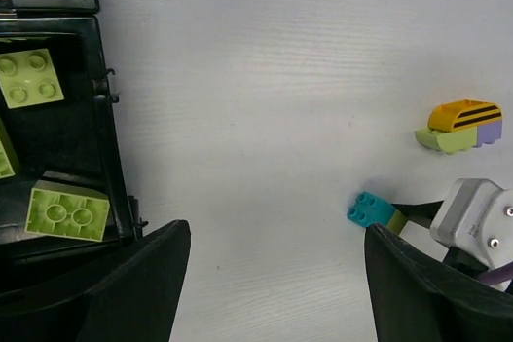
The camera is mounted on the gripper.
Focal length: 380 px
- Along the approach vector, what's the offset from the TCP to the green brick at pixel (26, 77) (millimetres)? Roughly is fine. Answer in a sentence.
- Counting only the direction the gripper points, the green brick at pixel (26, 77) is ahead of the jaw tips by 110 mm.
- Which is closest to the pincers, the purple brick at pixel (490, 132) or the black tray at pixel (63, 140)? Answer in a sentence.
- Of the purple brick at pixel (490, 132) and the black tray at pixel (63, 140), the one the claw is nearest to is the black tray.
- Distance between end-effector fingertips and the teal-blue lego (millimetres)? Roughly is fine. Answer in a sentence.
- Right now, the teal-blue lego is 214 mm from the gripper tips.
- Does the end effector need a leftward or rightward shift to align with the green brick at pixel (26, 77)? Answer in a sentence.
- With the gripper as reference, the green brick at pixel (26, 77) sits to the left.
